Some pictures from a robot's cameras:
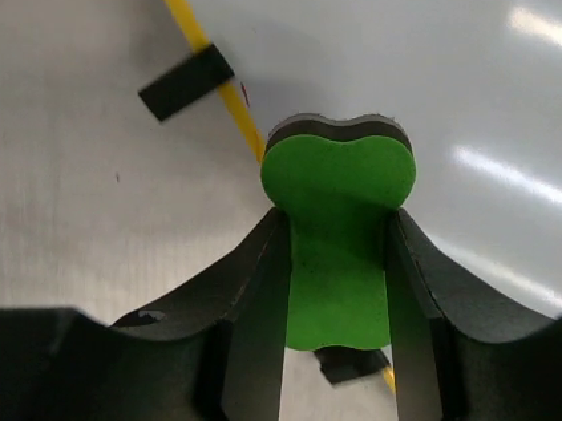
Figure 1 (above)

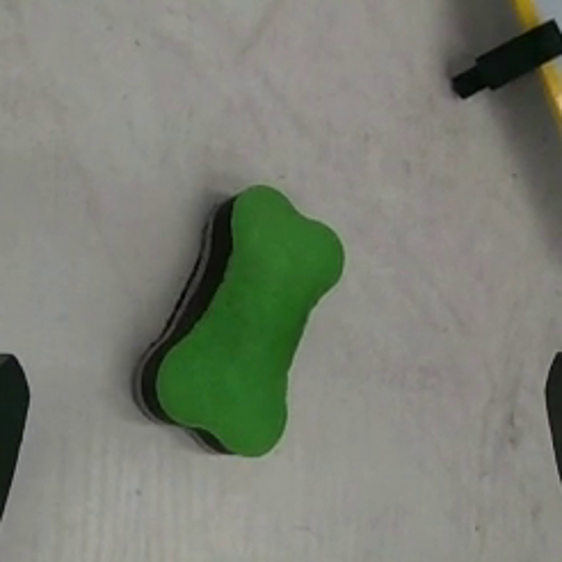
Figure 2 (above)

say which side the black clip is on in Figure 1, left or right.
Left.

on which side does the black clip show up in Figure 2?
Right.

